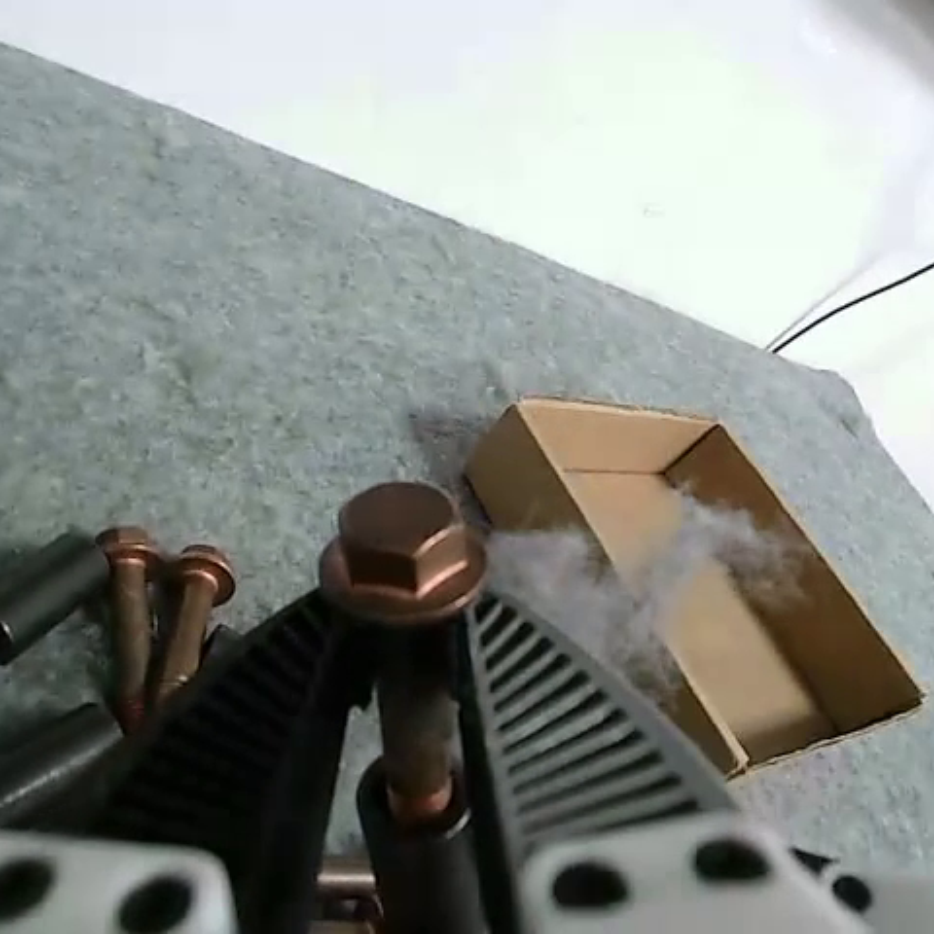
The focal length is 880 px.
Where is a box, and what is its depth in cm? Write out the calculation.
Position in the image: (781, 676)
Edges: (538, 400), (847, 734)
Apparent size = sqrt((847 - 538)^2 + (734 - 400)^2) = 455 px
Real size: about 19.6 cm
Depth = focal length * real size / apparent size = 880 * 19.6 / 455 = 37.9 cm
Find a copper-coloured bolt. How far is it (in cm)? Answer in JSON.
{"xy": [203, 569], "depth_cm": 23.4}
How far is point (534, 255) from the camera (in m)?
0.556
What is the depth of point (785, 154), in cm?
56.1
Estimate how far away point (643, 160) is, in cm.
53.4
